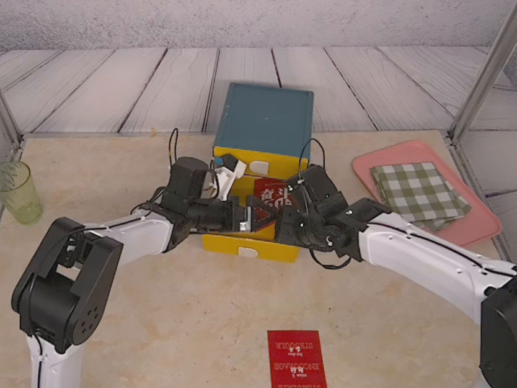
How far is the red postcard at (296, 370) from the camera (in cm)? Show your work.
Edges: (268, 372), (325, 368)
True size: about 10.3 cm
Size in pixels = sqrt((325 - 268)^2 + (372 - 368)^2) = 57 px
Focal length: about 470 px
Depth = focal length * true size / size in pixels = 470 * 10.3 / 57 = 84.9 cm
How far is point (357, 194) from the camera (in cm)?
111.8
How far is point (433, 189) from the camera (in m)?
1.100
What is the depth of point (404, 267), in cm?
56.9
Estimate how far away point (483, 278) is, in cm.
49.5
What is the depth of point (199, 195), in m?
0.821
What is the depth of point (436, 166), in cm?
114.8
